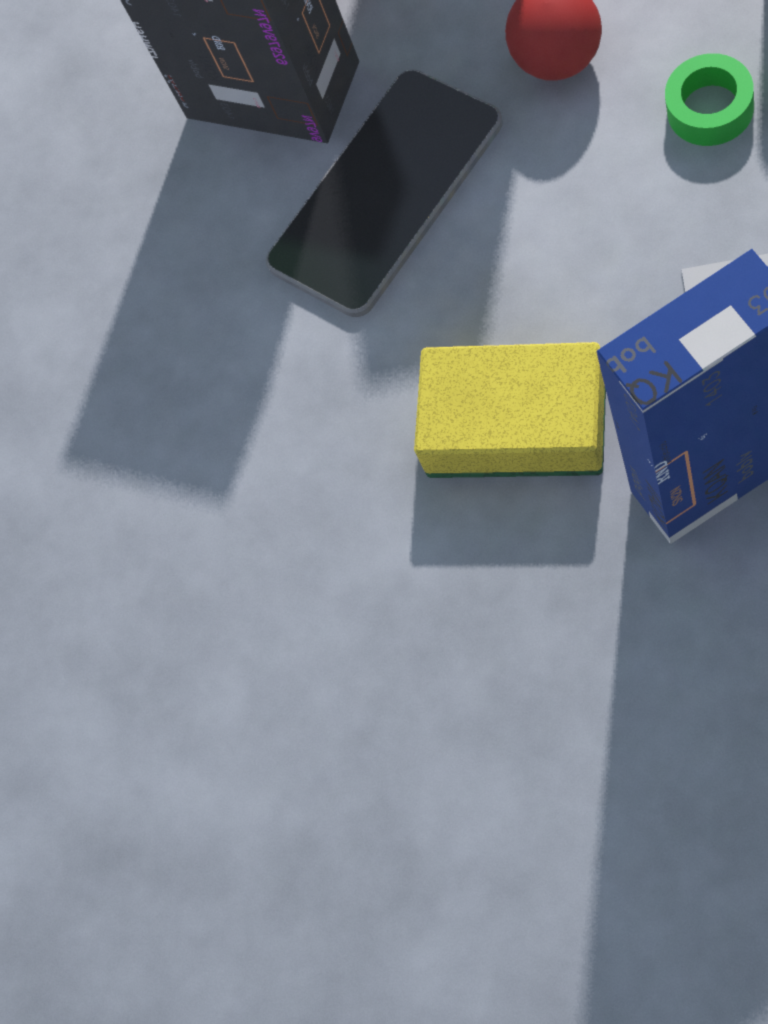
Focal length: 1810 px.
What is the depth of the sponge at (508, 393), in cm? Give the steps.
Actual span ≈ 7.1 cm
Opposite edges: (508, 345), (510, 476)
Apparent span = √((510 - 508)² + (476 - 345)²) = 131 px
Distance = focal length · actual span / apparent span = 1810 · 7.1 / 131 = 98.1 cm
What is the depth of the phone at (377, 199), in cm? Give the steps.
Actual span ≈ 15.7 cm
Opposite edges: (309, 294), (457, 89)
Apparent span = √((457 - 309)² + (294 - 89)²) = 253 px
Distance = focal length · actual span / apparent span = 1810 · 15.7 / 253 = 112.3 cm
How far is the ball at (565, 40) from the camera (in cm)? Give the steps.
Actual span ≈ 5.4 cm
Opposite edges: (506, 40), (600, 40)
Apparent span = 600 - 506 = 94 px
Distance = focal length · actual span / apparent span = 1810 · 5.4 / 94 = 104.0 cm
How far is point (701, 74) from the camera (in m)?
1.050
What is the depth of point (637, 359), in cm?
81.6
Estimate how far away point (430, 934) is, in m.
0.916
